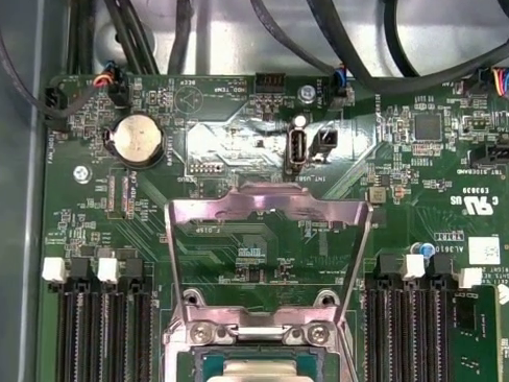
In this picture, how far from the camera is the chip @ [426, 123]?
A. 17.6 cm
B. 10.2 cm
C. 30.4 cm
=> A
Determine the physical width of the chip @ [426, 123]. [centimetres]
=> 1.1 cm
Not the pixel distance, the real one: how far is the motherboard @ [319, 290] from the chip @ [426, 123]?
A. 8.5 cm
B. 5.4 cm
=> A
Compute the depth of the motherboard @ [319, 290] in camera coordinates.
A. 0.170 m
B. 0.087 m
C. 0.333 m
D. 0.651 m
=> A
